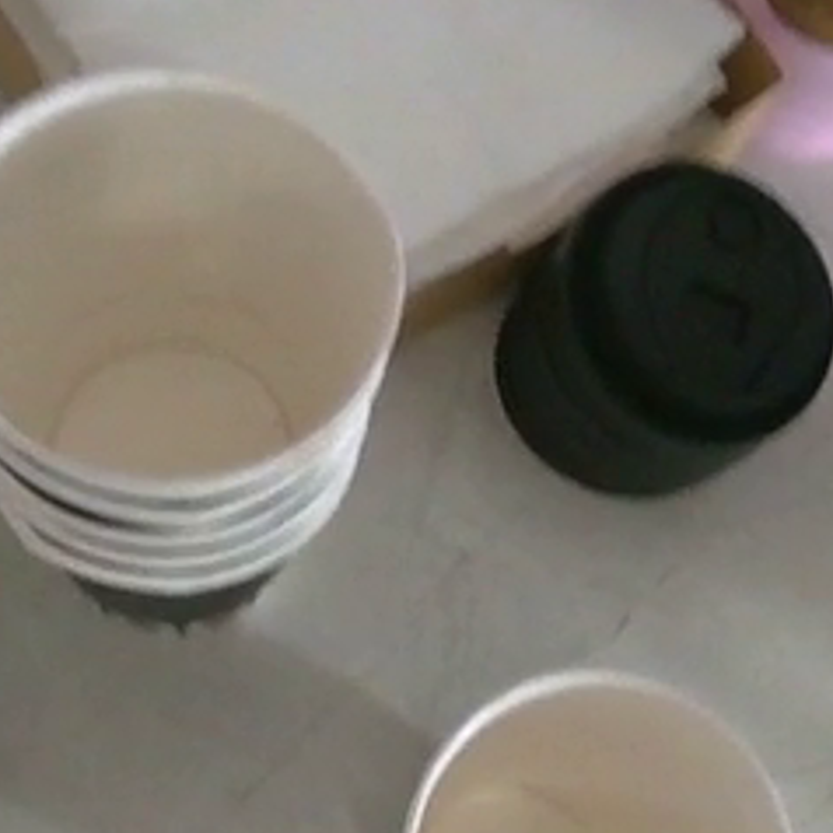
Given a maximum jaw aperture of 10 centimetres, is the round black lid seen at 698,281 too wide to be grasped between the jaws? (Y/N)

N

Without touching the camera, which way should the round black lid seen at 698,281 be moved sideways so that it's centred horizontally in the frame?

left

